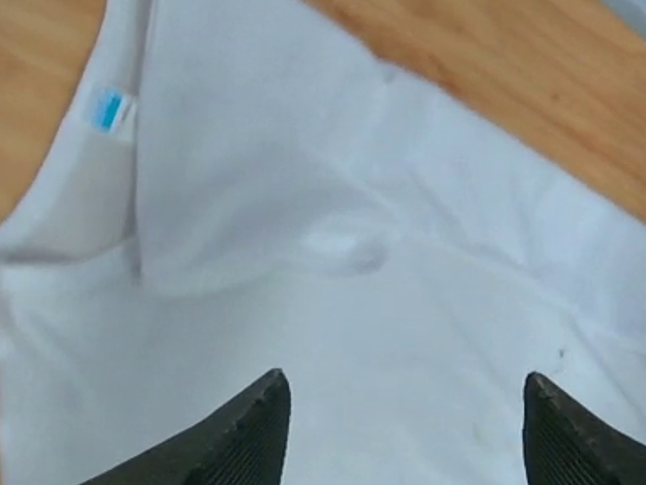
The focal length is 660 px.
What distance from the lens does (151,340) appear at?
382 mm

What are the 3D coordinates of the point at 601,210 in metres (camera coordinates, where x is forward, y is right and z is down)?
(0.543, 0.237, -0.028)

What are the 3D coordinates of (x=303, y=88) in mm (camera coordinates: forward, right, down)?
(425, -11, -95)

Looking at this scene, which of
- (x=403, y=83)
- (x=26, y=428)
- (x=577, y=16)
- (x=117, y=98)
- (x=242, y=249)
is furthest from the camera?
(x=577, y=16)

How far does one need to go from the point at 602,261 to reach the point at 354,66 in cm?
27.5

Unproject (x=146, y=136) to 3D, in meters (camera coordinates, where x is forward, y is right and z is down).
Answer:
(0.384, -0.096, -0.058)

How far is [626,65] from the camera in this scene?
0.56 metres

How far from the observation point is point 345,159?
1.435 feet

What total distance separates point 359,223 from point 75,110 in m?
0.18

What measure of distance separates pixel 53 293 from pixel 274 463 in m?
0.27

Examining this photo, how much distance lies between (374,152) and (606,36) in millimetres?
259

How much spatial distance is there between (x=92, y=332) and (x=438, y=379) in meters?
0.23

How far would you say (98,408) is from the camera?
36.8 centimetres

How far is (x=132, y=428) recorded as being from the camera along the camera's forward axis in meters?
0.38

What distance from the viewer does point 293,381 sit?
1.371ft

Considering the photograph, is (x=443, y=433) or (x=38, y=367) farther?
(x=443, y=433)

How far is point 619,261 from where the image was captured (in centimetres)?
55.4

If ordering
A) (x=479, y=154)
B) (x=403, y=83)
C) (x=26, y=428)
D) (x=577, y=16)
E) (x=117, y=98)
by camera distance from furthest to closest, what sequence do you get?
(x=577, y=16) → (x=479, y=154) → (x=403, y=83) → (x=117, y=98) → (x=26, y=428)

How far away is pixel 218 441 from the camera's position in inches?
3.95

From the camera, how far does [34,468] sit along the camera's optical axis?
1.160 feet

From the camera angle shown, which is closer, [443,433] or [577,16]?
[443,433]

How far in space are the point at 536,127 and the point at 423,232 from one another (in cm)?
13.8
